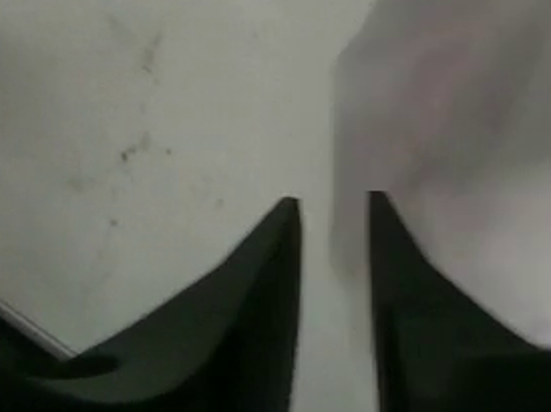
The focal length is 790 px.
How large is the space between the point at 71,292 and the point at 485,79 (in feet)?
0.802

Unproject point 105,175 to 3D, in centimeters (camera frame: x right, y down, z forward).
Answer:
(-7.5, -1.4, 36.3)

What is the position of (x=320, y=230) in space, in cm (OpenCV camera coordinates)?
(1.7, 0.8, 29.8)

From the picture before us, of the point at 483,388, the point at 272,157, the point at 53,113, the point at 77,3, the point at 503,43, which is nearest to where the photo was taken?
the point at 483,388

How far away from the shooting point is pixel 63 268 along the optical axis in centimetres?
40.2

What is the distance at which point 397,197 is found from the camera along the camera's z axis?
0.273 m

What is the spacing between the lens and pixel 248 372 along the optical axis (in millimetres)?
83

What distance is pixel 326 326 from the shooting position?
1.017 ft

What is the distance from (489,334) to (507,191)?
17.2 cm

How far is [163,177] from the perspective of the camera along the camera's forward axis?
0.341m

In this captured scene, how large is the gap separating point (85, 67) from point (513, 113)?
0.195m

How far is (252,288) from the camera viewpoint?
102mm

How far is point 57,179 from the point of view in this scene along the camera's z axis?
0.385 meters

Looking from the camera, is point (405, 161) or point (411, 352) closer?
point (411, 352)

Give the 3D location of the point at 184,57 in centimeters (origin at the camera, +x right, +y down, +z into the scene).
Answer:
(-3.6, -5.9, 31.3)

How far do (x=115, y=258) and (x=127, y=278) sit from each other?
0.42 inches

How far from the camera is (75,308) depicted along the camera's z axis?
0.405 m

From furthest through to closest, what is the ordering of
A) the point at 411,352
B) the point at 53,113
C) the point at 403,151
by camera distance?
the point at 53,113 → the point at 403,151 → the point at 411,352

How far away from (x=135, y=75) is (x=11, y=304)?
0.554ft

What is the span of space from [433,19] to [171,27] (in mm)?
115

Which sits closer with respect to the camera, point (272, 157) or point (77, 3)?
point (272, 157)

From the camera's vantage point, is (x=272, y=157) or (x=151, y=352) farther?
(x=272, y=157)

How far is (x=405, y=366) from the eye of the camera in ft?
0.252
